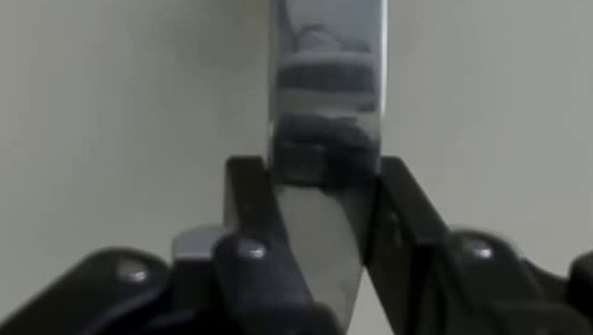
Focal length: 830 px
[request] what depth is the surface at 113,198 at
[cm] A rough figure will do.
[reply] The z-distance from the camera to the surface at 113,198 is 20cm.
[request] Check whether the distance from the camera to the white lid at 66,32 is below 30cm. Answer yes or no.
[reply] yes
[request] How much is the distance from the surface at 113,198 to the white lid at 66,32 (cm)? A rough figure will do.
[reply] From the surface at 113,198 to the white lid at 66,32 it is 4cm.
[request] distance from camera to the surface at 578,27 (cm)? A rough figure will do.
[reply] The depth of the surface at 578,27 is 20cm.
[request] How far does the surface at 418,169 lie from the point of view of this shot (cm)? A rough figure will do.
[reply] In this image, the depth of the surface at 418,169 is roughly 21cm.
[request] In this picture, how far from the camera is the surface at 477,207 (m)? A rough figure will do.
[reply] From the viewpoint of this photo, the surface at 477,207 is 0.21m away.
